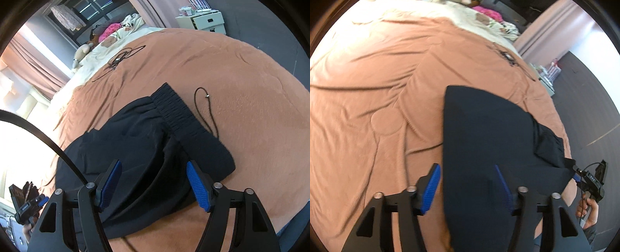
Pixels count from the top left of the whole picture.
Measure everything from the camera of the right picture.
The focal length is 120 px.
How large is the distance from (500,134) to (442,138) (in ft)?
0.334

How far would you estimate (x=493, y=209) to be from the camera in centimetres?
14.1

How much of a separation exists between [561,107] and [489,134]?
5.292ft

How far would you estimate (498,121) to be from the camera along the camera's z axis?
0.214m

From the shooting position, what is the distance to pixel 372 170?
0.109 m

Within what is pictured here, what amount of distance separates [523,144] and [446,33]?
48.9cm

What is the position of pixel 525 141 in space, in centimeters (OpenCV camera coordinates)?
(13.2, 1.5, 23.6)

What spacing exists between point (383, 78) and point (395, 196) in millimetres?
209

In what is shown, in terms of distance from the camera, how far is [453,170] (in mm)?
151

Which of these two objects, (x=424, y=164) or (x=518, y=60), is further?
(x=518, y=60)

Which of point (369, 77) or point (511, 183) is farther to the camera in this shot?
point (369, 77)

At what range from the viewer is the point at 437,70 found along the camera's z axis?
0.243 meters

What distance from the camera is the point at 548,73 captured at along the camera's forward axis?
1.161 m

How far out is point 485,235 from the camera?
0.380 ft

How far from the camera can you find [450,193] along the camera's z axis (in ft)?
0.446

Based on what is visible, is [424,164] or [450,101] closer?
[424,164]

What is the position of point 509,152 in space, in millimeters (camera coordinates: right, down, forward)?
(81, 33, 205)
